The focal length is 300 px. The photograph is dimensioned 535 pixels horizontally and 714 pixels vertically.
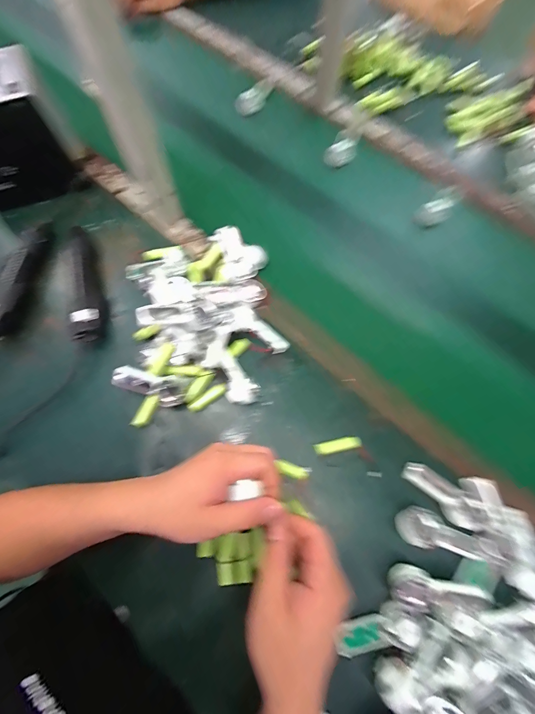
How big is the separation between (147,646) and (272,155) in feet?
2.545

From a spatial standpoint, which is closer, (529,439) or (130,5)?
(529,439)

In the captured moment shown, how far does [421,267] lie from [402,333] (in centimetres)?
12.9

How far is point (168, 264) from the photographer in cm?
47.8

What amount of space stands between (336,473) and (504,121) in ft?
2.545

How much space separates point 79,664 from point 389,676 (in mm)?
443

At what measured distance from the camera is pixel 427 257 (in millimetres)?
564

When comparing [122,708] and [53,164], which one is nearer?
[122,708]

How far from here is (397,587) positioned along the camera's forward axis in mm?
334

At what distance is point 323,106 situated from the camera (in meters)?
0.644

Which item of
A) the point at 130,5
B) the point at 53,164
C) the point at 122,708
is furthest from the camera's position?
the point at 130,5

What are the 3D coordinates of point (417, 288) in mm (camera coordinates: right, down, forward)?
(289, -132, 578)

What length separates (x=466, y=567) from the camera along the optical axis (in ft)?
1.166

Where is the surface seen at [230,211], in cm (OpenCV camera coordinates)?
(-7.5, -29.2, 60.4)

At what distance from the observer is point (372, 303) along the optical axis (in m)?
0.607

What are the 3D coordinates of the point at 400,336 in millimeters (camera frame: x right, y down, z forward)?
(265, -40, 596)

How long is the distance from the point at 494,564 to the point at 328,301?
468mm

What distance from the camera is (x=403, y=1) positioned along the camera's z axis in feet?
2.536

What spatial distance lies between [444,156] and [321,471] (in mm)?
652

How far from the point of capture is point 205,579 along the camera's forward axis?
1.183 feet

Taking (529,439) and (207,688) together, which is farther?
(529,439)

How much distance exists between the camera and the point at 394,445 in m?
0.413

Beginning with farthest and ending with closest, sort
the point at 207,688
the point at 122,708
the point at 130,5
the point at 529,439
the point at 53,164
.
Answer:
the point at 130,5
the point at 529,439
the point at 53,164
the point at 122,708
the point at 207,688
